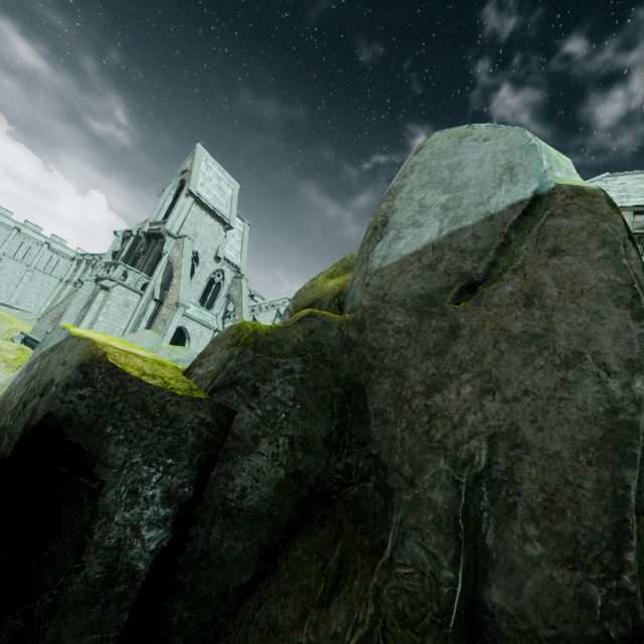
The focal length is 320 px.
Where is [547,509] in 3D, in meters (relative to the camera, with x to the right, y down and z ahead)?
(1.26, 1.04, 1.79)

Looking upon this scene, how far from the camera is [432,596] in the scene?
1761 mm

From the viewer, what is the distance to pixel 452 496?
1916 mm

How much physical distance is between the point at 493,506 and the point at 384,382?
1.02 metres

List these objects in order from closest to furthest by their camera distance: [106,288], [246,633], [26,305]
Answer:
[246,633], [106,288], [26,305]

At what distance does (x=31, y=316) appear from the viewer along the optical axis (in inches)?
1778

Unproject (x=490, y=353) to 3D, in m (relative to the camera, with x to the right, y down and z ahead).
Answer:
(1.16, 0.22, 2.21)

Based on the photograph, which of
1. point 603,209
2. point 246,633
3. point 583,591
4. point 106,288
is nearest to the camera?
point 583,591

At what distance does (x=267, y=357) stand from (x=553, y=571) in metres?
2.22

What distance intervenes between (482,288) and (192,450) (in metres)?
2.58

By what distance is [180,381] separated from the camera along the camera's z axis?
268cm

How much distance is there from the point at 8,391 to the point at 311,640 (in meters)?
2.90

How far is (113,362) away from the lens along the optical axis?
91.6 inches

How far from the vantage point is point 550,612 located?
1.65m

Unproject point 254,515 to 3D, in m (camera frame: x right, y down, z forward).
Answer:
(-0.52, 1.48, 2.46)

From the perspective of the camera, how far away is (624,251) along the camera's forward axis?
2.22 meters

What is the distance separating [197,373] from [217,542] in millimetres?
1346

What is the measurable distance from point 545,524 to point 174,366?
3.32 meters

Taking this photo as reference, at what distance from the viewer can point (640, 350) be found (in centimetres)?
189

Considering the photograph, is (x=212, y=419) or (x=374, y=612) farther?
(x=212, y=419)

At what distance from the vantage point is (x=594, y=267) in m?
2.23

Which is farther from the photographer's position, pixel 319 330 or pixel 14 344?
pixel 14 344

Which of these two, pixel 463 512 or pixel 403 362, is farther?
pixel 403 362
